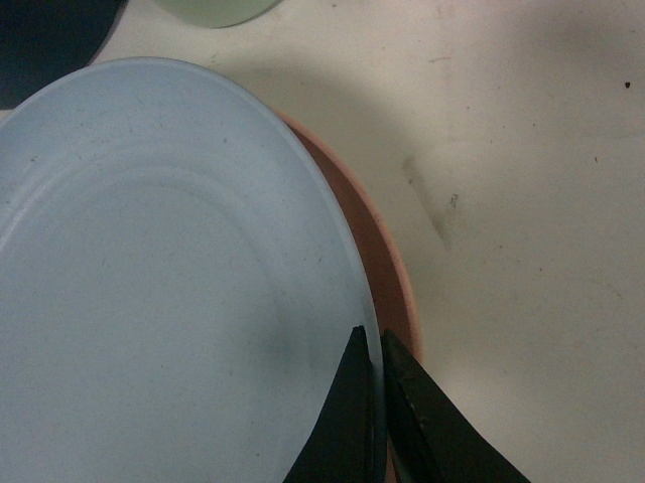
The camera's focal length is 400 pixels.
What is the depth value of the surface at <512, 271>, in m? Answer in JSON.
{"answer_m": 0.152}
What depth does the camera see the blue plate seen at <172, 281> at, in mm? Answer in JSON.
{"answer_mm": 142}
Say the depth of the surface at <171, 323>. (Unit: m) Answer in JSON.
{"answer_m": 0.139}
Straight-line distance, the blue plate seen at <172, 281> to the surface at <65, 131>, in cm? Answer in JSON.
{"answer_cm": 8.1}
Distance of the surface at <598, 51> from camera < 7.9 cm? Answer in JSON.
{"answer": false}
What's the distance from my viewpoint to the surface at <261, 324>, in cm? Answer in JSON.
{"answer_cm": 12.9}
